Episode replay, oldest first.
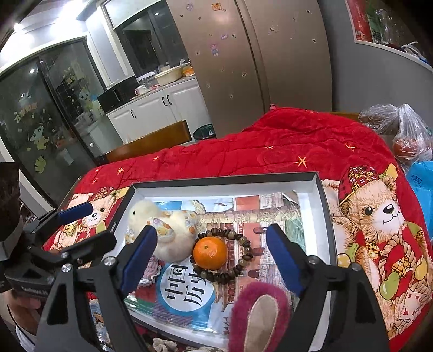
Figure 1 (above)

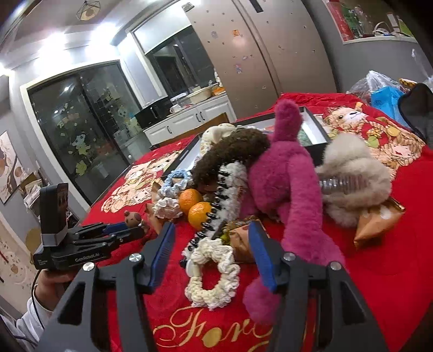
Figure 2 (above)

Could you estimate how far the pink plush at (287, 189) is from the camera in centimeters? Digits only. 14.0
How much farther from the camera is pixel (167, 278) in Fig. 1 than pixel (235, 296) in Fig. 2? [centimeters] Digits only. 5.8
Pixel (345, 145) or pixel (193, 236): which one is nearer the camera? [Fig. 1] pixel (193, 236)
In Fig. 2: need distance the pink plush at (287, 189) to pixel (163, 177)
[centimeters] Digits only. 25.0
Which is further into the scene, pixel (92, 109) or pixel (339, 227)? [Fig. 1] pixel (92, 109)
